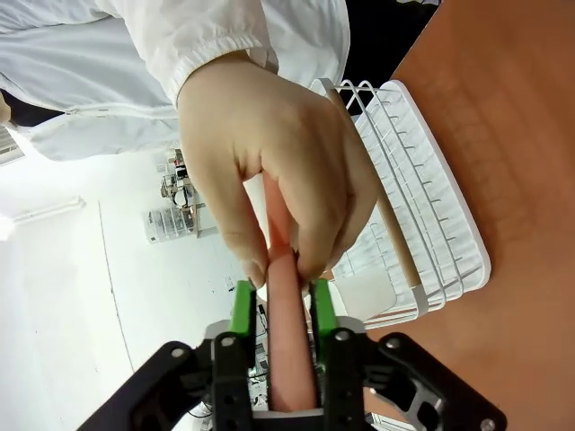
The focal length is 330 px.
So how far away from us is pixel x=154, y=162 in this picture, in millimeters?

approx. 4646 mm

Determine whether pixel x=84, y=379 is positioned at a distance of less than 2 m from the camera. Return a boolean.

false

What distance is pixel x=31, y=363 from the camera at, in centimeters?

approx. 345.4 cm

